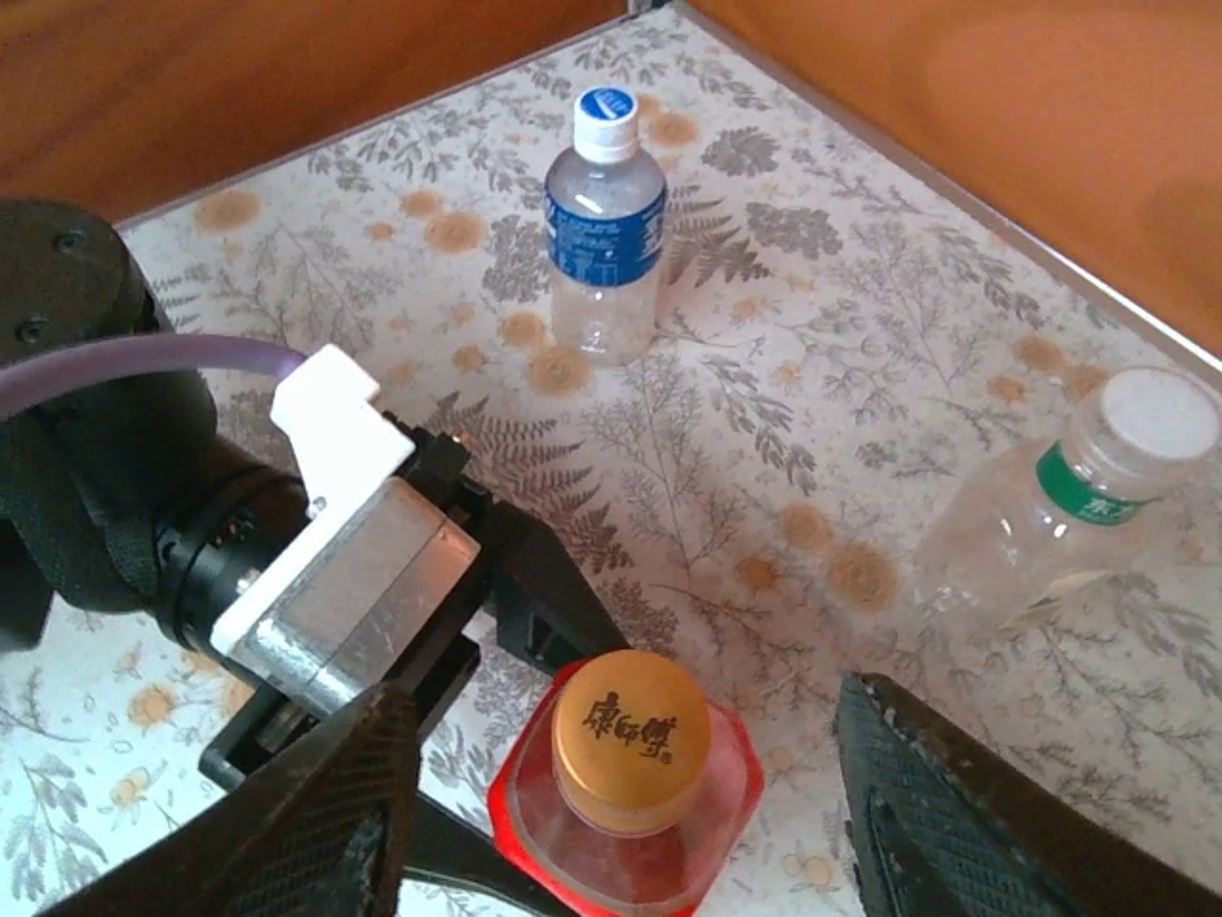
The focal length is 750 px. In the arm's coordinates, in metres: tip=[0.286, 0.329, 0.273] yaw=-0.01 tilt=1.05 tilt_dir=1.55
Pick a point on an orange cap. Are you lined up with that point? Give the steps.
Orange cap: pixel (632, 736)
Going straight down, the gripper lands at: (627, 777)
Gap right in the picture ≈ 0.001 m
Gap up in the picture ≈ 0.007 m
Picture right, in the arm's axes = (cos(yaw), sin(yaw)) = (cos(-0.01), sin(-0.01)) = (1.000, -0.010)
Picture up, in the arm's axes = (-sin(yaw), cos(yaw)) = (0.010, 1.000)
Move = gap right · picture right + gap up · picture up = 0.001 · (1.000, -0.010) + 0.007 · (0.010, 1.000) = (0.001, 0.007) m
Goal = tip + move = (0.286, 0.329) + (0.001, 0.007) = (0.287, 0.336) m
Length of the move = √(0.001² + 0.007²) = 0.007 m
Lined up (within 0.02 m)? 0.007 < 0.02, so yes
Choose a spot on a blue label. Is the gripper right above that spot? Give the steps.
Blue label: pixel (606, 230)
Going straight down, the gripper lands at: (627, 777)
Gap right in the picture ≈ -0.005 m
Gap up in the picture ≈ 0.274 m
Picture right, in the arm's axes = (cos(yaw), sin(yaw)) = (cos(-0.01), sin(-0.01)) = (1.000, -0.010)
Picture up, in the arm's axes = (-sin(yaw), cos(yaw)) = (0.010, 1.000)
Move = gap right · picture right + gap up · picture up = -0.005 · (1.000, -0.010) + 0.274 · (0.010, 1.000) = (-0.002, 0.274) m
Goal = tip + move = (0.286, 0.329) + (-0.002, 0.274) = (0.284, 0.603) m
Length of the move = √((-0.002)² + 0.274²) = 0.274 m
Lined up (within 0.02 m)? 0.274 ≥ 0.02, so no
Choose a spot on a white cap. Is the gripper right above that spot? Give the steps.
White cap: pixel (1158, 417)
Going straight down, the gripper lands at: (627, 777)
Gap right in the picture ≈ 0.179 m
Gap up in the picture ≈ 0.121 m
Picture right, in the arm's axes = (cos(yaw), sin(yaw)) = (cos(-0.01), sin(-0.01)) = (1.000, -0.010)
Picture up, in the arm's axes = (-sin(yaw), cos(yaw)) = (0.010, 1.000)
Move = gap right · picture right + gap up · picture up = 0.179 · (1.000, -0.010) + 0.121 · (0.010, 1.000) = (0.180, 0.119) m
Goal = tip + move = (0.286, 0.329) + (0.180, 0.119) = (0.466, 0.448) m
Length of the move = √(0.180² + 0.119²) = 0.216 m
Lined up (within 0.02 m)? 0.216 ≥ 0.02, so no
